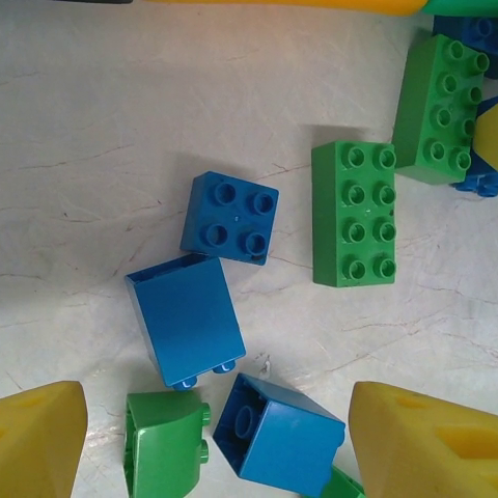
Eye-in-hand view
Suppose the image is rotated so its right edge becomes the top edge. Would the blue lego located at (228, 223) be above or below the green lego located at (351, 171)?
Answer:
below
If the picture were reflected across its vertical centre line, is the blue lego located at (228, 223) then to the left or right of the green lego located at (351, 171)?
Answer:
right
